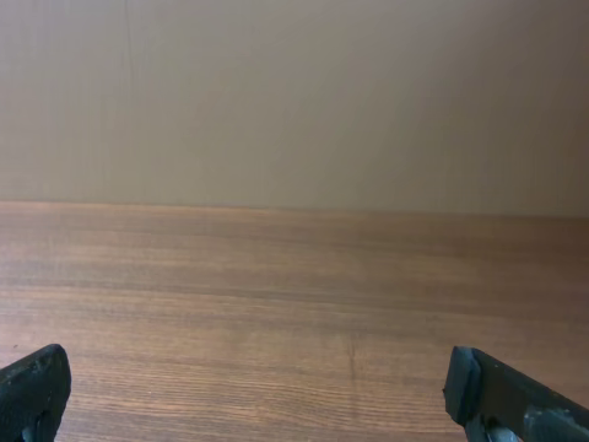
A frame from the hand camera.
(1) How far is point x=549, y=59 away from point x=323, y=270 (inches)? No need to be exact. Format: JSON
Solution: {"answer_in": 16}
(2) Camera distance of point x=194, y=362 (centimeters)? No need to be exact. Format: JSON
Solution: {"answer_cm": 34}
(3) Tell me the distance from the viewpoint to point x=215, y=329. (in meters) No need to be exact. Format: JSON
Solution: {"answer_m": 0.37}
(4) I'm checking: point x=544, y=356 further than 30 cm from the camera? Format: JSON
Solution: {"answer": true}
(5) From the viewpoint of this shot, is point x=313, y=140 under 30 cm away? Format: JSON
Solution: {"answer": false}
